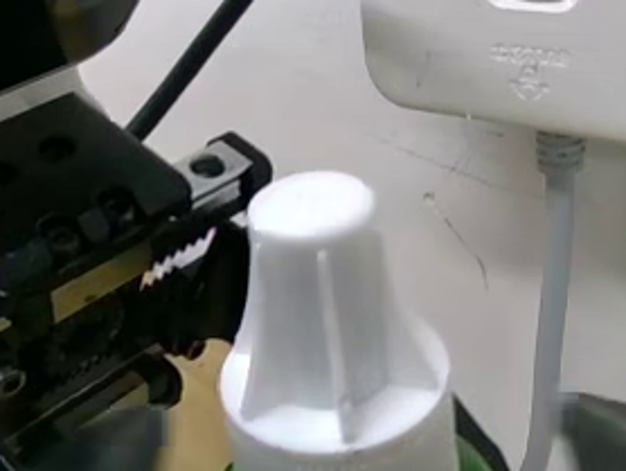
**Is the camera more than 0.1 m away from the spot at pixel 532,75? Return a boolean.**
true

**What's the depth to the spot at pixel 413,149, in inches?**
approximately 11.7 in

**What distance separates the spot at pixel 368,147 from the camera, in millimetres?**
approximately 315 mm

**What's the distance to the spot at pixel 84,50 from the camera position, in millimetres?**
approximately 122 mm

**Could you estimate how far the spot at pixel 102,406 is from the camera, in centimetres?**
approximately 14.4 cm

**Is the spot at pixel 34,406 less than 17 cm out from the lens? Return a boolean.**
true

